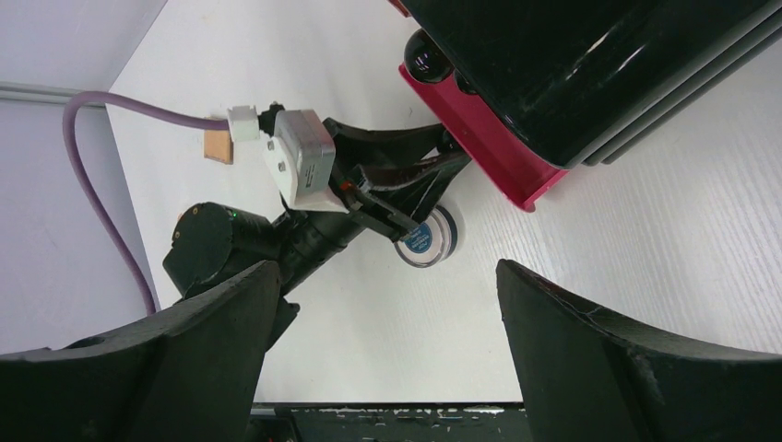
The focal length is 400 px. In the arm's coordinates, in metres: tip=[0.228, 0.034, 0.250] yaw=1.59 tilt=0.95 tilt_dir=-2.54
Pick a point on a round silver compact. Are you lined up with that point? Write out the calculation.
Round silver compact: at (427, 246)
Where the gripper would land if lowered straight down: (559, 209)
Gap right in the image ≈ -0.117 m
Gap up in the image ≈ -0.042 m
Image right, in the arm's axes = (cos(yaw), sin(yaw)) = (cos(1.59), sin(1.59)) = (-0.019, 1.000)
Image up, in the arm's axes = (-sin(yaw), cos(yaw)) = (-1.000, -0.019)
Move = gap right × image right + gap up × image up = -0.117 × (-0.019, 1.000) + (-0.042) × (-1.000, -0.019) = (0.044, -0.116) m
Target = tip + move = (0.228, 0.034) + (0.044, -0.116) = (0.272, -0.082) m
Distance to move = √(0.044² + (-0.116)²) = 0.124 m
Lined up (within 0.02 m)? 0.124 ≥ 0.02, so no
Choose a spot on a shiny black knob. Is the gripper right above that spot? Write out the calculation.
Shiny black knob: at (430, 68)
Where the gripper would land if lowered straight down: (559, 209)
Gap right in the image ≈ -0.032 m
Gap up in the image ≈ 0.092 m
Image right, in the arm's axes = (cos(yaw), sin(yaw)) = (cos(1.59), sin(1.59)) = (-0.019, 1.000)
Image up, in the arm's axes = (-sin(yaw), cos(yaw)) = (-1.000, -0.019)
Move = gap right × image right + gap up × image up = -0.032 × (-0.019, 1.000) + 0.092 × (-1.000, -0.019) = (-0.091, -0.034) m
Target = tip + move = (0.228, 0.034) + (-0.091, -0.034) = (0.137, 0.000) m
Distance to move = √((-0.091)² + (-0.034)²) = 0.097 m
Lined up (within 0.02 m)? 0.097 ≥ 0.02, so no
